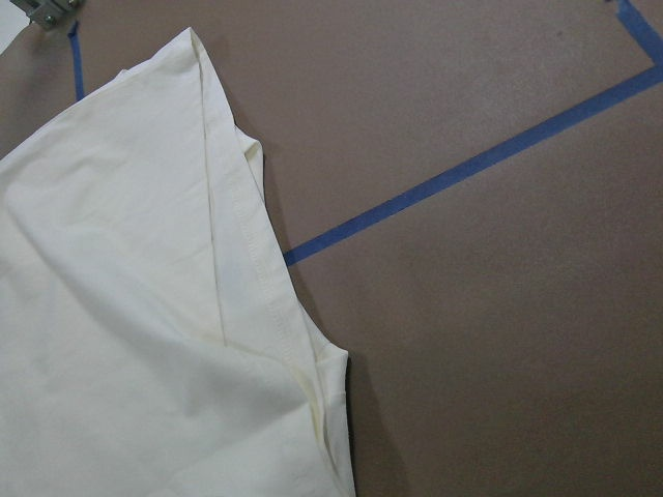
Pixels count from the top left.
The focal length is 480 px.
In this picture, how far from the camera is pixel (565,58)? 273 millimeters
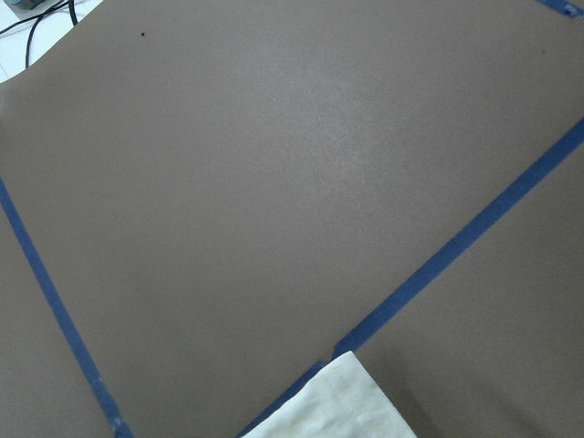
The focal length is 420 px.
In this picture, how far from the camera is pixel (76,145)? 365 millimeters
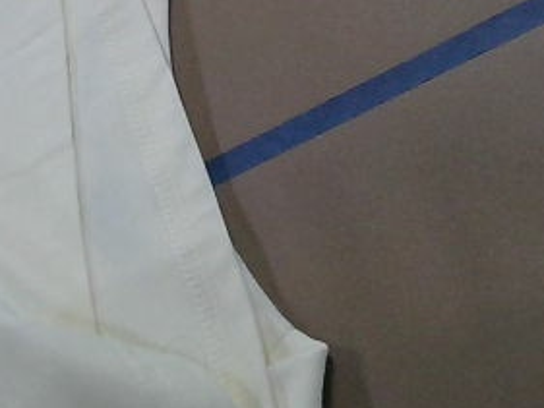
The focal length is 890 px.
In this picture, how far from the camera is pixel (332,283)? 284 millimeters
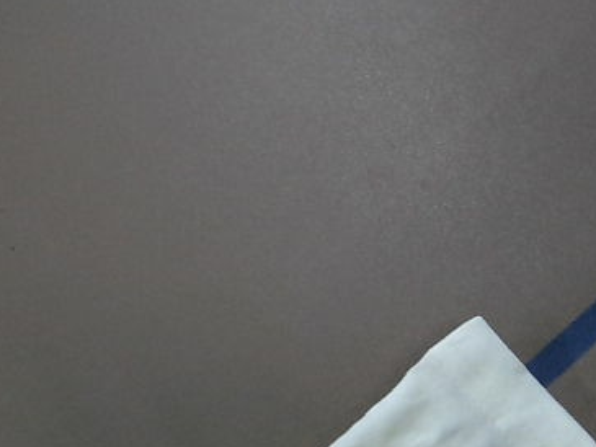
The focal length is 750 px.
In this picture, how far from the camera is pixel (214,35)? 339 millimeters
